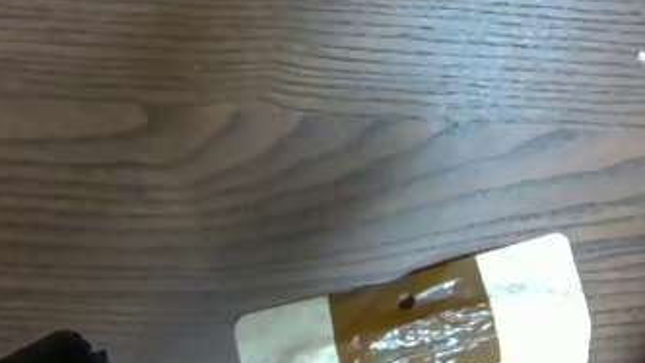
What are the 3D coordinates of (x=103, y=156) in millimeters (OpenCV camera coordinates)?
(-92, -11, 281)

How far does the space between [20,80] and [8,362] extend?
218mm

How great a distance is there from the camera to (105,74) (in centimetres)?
27.4

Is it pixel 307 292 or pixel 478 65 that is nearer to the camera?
pixel 478 65

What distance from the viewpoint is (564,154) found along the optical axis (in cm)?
27.3

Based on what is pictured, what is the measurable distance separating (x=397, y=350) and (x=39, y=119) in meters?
0.18

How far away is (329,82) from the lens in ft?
0.89

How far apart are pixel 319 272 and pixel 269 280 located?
0.02 meters

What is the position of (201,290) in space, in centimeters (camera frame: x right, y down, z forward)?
(-5.3, 4.8, 29.1)

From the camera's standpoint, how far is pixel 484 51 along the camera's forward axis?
26.6cm

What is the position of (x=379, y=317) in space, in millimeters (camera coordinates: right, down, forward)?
(26, 59, 278)

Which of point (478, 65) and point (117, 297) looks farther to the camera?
point (117, 297)

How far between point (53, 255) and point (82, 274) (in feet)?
0.05

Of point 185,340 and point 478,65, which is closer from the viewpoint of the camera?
point 478,65

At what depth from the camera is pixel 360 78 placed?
10.64 inches

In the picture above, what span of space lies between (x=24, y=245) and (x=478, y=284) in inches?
7.80

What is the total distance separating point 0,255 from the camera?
0.29m

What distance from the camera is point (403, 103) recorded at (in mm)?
272

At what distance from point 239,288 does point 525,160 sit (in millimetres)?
140

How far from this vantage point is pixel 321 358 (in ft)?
0.91

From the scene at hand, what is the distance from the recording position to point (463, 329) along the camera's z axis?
27.4 centimetres
